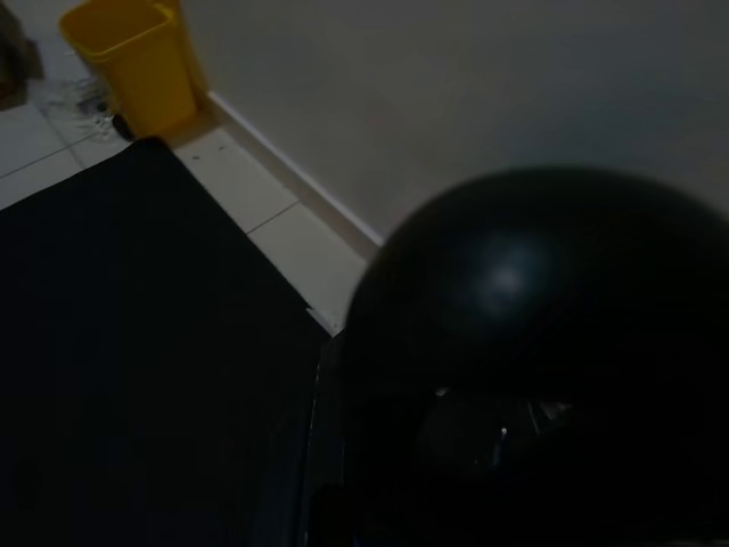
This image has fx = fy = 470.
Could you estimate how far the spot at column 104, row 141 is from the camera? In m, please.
That's 1.299 m.
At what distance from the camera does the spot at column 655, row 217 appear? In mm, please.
Somewhere near 137 mm.
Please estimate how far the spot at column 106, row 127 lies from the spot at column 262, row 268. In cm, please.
71.2 cm
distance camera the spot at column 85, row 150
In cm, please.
127.8 cm from the camera.
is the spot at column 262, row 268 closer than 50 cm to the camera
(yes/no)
No
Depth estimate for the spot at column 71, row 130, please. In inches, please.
Depth: 52.3 in.
